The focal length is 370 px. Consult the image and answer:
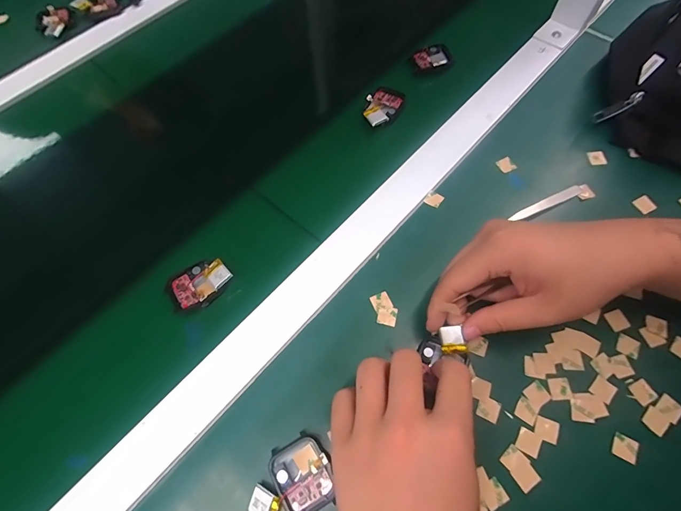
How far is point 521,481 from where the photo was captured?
25.3cm

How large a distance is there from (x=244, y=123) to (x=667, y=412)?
3.349 feet

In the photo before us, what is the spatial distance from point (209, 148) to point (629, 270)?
102.8 centimetres

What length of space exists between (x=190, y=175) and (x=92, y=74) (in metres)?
0.315

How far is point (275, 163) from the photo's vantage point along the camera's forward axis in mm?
1084

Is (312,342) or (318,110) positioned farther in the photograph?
(318,110)

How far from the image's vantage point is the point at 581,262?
0.774 feet

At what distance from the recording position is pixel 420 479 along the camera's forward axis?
0.187 meters

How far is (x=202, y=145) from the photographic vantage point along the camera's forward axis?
1031mm

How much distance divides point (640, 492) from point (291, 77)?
96.6 cm

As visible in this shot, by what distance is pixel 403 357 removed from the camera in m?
0.234

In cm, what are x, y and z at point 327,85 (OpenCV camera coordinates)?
(-3.2, -42.4, 92.2)

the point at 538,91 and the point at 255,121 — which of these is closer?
the point at 538,91

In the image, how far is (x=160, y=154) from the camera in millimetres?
1013

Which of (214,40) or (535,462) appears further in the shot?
(214,40)

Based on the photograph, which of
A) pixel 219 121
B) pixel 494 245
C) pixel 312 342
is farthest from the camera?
pixel 219 121

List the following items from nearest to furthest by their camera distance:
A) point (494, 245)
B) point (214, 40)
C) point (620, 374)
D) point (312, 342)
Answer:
point (494, 245) < point (620, 374) < point (312, 342) < point (214, 40)

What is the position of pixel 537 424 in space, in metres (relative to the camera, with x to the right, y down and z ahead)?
(0.142, 0.122, 0.267)

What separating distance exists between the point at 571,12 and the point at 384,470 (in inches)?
24.20

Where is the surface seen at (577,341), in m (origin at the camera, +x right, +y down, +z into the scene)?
(0.186, 0.067, 0.290)

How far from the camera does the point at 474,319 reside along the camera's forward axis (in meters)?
0.263

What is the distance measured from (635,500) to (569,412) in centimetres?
6.1

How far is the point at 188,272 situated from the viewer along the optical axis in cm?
32.1
